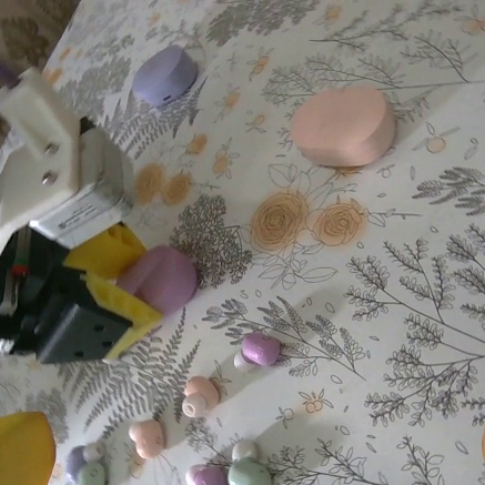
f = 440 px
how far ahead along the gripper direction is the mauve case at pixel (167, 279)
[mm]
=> 172 mm
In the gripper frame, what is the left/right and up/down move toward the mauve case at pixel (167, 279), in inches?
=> Left by 2.4 in; down by 1.9 in
